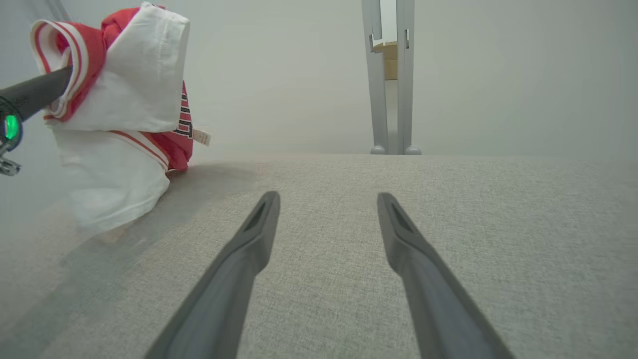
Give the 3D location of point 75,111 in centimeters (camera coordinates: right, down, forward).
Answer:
(-24.4, -6.8, 23.6)

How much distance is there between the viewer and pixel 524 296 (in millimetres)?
152

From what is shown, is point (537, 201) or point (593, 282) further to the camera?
point (537, 201)

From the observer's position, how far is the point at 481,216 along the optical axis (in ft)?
0.703

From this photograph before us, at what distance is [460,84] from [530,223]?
409 millimetres

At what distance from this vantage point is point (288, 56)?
0.609 meters

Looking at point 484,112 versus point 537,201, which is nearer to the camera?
point 537,201

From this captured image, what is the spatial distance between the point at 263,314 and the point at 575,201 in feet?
0.930

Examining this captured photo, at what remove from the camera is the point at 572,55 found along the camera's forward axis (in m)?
0.419

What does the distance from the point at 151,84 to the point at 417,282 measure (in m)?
0.310

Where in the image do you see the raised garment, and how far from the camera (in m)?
(119, 99), 0.252 m

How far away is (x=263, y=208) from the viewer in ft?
0.316

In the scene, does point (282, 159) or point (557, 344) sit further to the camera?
point (282, 159)

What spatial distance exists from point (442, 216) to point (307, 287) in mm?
135

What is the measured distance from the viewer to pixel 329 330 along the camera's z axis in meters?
0.157

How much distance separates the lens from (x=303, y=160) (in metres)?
0.379

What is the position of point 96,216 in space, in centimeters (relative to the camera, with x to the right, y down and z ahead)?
(-24.6, 4.1, 26.5)

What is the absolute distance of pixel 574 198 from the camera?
214 mm
